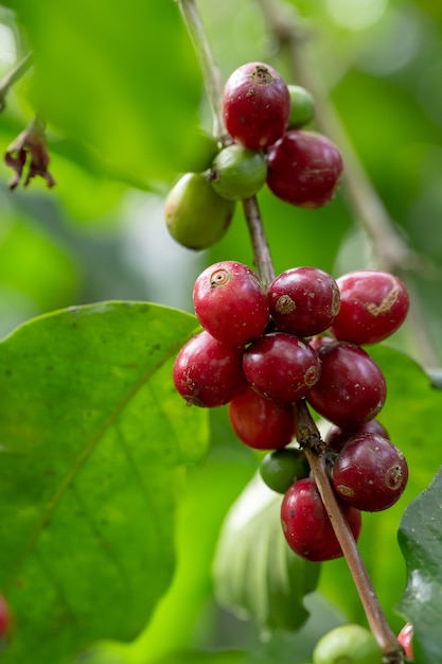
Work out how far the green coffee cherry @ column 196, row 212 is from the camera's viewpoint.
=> It's 26.3 cm away.
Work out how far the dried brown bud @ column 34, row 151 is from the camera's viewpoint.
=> It's 25.9 cm away.
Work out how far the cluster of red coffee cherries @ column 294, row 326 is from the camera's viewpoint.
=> It's 23.2 cm away.
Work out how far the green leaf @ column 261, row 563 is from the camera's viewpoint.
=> It's 30.8 cm away.
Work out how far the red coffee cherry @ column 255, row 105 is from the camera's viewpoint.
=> It's 24.5 cm away.
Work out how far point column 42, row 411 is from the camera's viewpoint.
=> It's 27.4 cm away.
